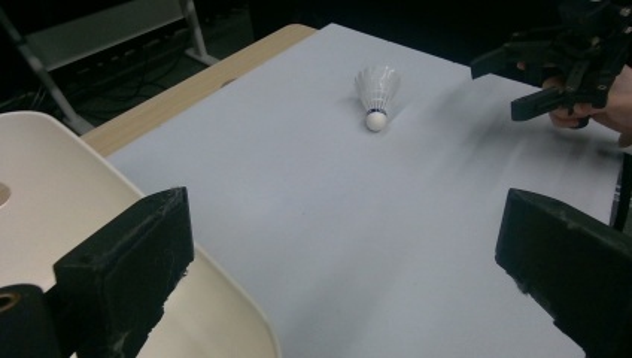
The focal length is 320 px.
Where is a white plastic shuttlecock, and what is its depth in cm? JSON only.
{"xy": [377, 79], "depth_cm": 42.4}
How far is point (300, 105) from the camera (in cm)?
46.9
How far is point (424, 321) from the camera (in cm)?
26.4
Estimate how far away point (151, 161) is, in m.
0.397
